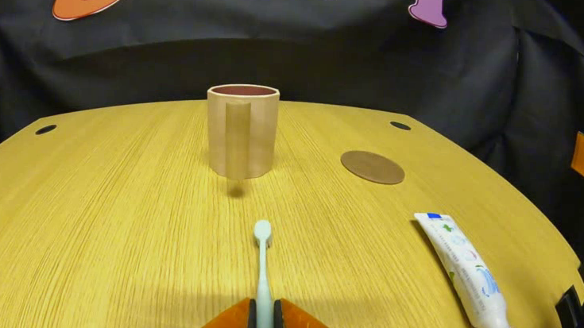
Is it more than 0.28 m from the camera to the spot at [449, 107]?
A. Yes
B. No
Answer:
A. Yes
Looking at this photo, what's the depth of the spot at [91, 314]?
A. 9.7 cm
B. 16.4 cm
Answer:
A. 9.7 cm
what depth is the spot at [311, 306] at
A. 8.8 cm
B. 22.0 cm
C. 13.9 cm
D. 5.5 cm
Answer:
C. 13.9 cm
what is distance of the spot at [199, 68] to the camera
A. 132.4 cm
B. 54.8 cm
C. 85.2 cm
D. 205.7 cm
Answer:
B. 54.8 cm
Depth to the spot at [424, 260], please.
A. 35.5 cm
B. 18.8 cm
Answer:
B. 18.8 cm
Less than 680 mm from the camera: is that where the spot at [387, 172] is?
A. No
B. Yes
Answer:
B. Yes
